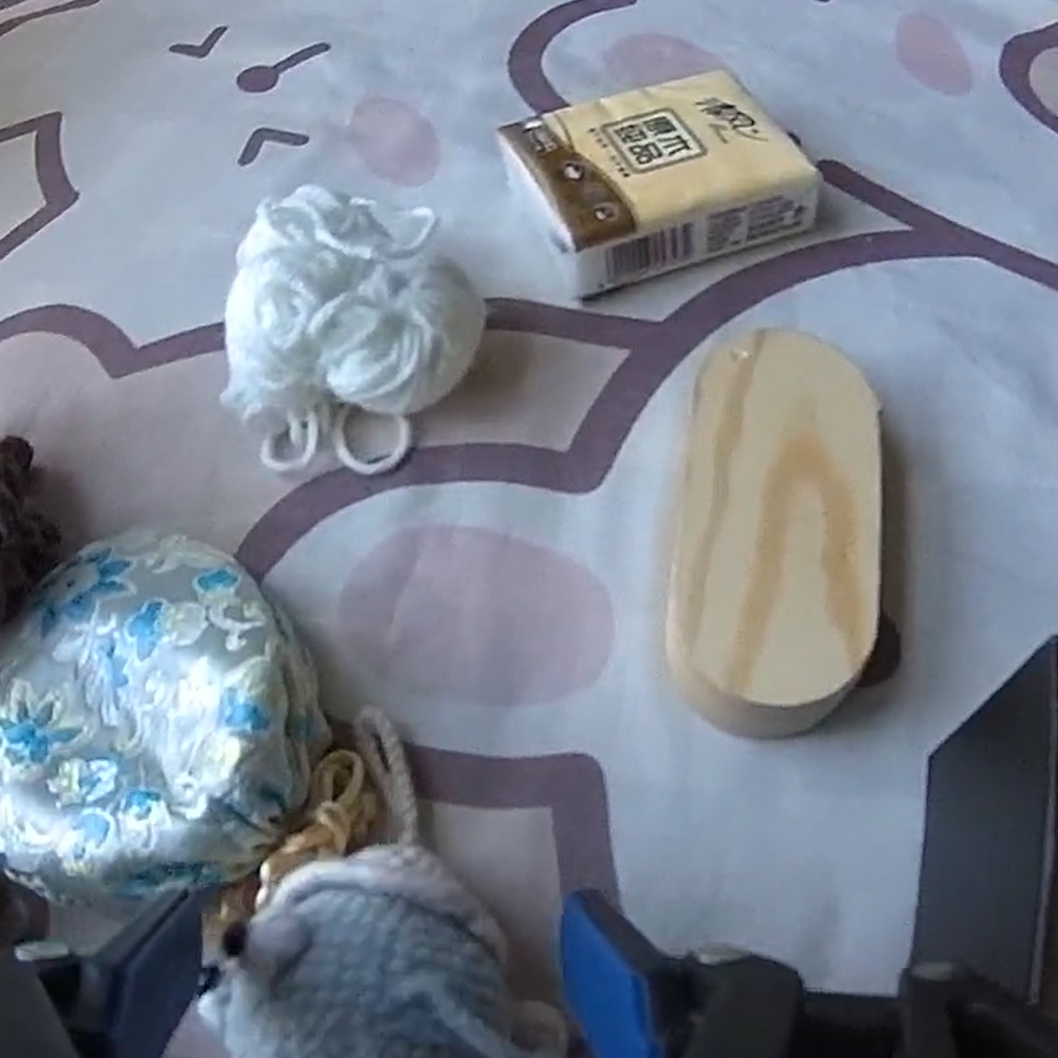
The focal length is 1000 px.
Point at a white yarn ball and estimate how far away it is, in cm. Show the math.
Location: (353, 324)
Endpoints: (224, 313), (470, 365)
Size in pixels = sqrt((470 - 224)^2 + (365 - 313)^2) = 251 px
Actual size ≈ 6.0 cm
Depth = focal length * actual size / size in pixels = 1000 * 6.0 / 251 = 23.9 cm
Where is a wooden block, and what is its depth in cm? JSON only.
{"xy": [786, 526], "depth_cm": 19.6}
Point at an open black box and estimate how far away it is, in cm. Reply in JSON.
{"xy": [986, 807], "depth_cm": 15.0}
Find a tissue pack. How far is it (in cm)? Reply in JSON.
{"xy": [662, 177], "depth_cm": 23.3}
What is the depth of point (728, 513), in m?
0.200
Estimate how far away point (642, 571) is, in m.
0.224
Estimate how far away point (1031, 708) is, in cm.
13.5
